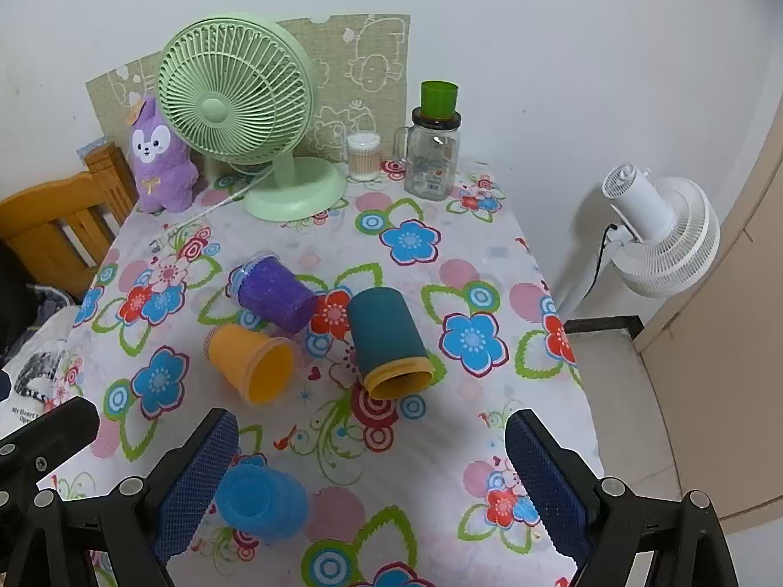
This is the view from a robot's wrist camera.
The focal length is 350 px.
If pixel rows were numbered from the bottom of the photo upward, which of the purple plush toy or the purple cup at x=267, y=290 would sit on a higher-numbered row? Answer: The purple plush toy.
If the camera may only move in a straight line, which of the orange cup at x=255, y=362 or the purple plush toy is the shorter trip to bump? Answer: The orange cup.
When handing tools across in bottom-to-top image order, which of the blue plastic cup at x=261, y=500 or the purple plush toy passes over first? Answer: The blue plastic cup.
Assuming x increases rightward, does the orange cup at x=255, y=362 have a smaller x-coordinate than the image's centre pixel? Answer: Yes.
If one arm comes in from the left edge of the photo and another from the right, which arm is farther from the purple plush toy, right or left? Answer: Right.
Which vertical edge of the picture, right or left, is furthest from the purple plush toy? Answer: Right.
